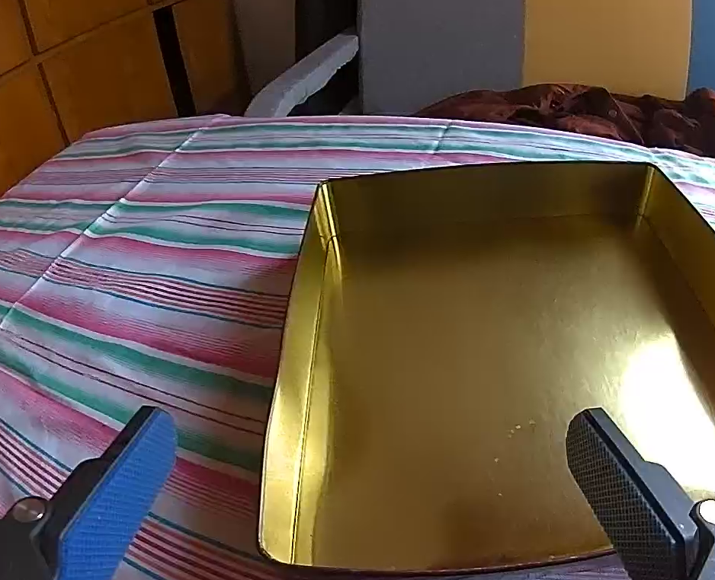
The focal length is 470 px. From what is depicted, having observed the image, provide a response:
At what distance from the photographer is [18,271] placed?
1.333ft

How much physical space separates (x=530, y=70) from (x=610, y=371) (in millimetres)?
839

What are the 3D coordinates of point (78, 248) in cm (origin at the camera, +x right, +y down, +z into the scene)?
(-28.8, -4.0, 42.0)

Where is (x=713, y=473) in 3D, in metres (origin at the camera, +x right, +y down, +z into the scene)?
(0.193, 0.103, 0.186)

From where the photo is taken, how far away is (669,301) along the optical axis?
0.915 ft

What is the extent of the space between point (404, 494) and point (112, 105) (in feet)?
3.385

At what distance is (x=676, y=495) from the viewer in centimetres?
6.7

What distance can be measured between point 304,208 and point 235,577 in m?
0.311

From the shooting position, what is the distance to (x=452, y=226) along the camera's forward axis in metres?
0.366

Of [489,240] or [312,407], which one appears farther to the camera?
[489,240]

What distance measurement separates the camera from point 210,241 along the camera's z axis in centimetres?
39.7

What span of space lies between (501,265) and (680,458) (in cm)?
18.5

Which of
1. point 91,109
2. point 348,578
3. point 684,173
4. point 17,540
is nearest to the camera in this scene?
point 17,540

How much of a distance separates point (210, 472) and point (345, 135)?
404 mm

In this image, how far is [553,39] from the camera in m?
0.818

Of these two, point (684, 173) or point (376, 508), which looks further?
point (684, 173)

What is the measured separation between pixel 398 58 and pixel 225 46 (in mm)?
601

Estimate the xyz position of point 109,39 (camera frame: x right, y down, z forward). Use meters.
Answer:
(-0.560, -0.553, 0.829)

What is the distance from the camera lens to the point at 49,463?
239 mm

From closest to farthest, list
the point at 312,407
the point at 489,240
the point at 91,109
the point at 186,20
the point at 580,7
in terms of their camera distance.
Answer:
the point at 312,407
the point at 489,240
the point at 580,7
the point at 91,109
the point at 186,20

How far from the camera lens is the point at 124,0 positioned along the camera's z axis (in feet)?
2.737

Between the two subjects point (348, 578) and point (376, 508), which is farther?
point (376, 508)

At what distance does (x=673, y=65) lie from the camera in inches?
29.23
